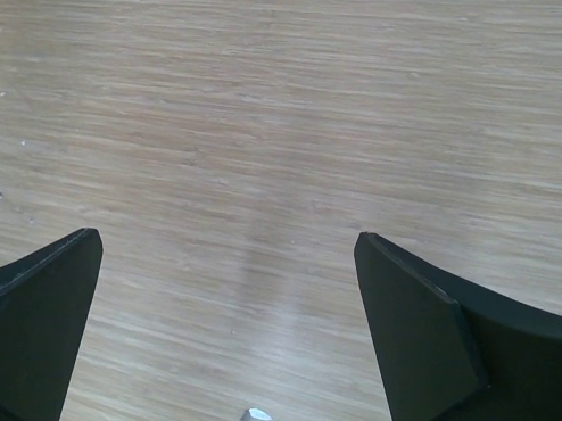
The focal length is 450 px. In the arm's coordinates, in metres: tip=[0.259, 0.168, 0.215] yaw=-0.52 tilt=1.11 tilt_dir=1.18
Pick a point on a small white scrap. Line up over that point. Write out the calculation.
Small white scrap: at (251, 413)
Where the gripper would land: (298, 266)
Offset right in the picture ≈ -0.037 m
Offset up in the picture ≈ -0.108 m
Picture right, in the arm's axes = (cos(yaw), sin(yaw)) = (cos(-0.52), sin(-0.52)) = (0.868, -0.497)
Picture up, in the arm's axes = (-sin(yaw), cos(yaw)) = (0.497, 0.868)
Move = offset right × picture right + offset up × picture up = -0.037 × (0.868, -0.497) + (-0.108) × (0.497, 0.868) = (-0.086, -0.075) m
Target = tip + move = (0.259, 0.168) + (-0.086, -0.075) = (0.173, 0.093) m
Distance to move = √((-0.086)² + (-0.075)²) = 0.114 m
Lined up to begin with (within 0.02 m)? 0.114 ≥ 0.02, so no
